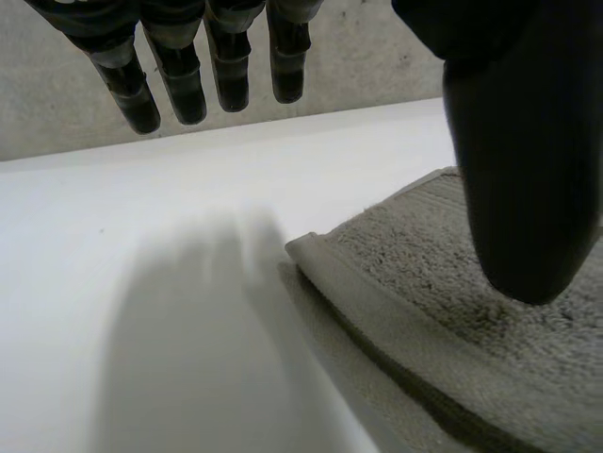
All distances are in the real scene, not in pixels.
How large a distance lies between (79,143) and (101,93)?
0.086 m

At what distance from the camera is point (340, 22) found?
604mm

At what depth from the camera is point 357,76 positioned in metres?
0.648

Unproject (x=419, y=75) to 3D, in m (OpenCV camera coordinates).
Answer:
(0.216, -0.283, 0.678)

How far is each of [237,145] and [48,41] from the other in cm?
31.2

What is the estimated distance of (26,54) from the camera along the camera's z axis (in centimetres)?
51.2

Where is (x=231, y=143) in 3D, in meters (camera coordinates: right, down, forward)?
(-0.095, -0.115, 0.495)

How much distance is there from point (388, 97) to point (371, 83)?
0.142 feet

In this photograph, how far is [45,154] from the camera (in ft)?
1.860

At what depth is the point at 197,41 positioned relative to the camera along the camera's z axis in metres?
0.556

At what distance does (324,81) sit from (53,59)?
0.410 metres

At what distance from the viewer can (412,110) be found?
0.610 meters

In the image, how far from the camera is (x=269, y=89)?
0.614m

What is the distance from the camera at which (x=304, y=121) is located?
597mm

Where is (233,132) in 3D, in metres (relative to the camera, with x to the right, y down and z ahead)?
(-0.108, -0.151, 0.575)

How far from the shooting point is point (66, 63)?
0.528 m

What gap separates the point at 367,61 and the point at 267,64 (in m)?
0.179

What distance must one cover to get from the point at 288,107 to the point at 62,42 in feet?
1.117
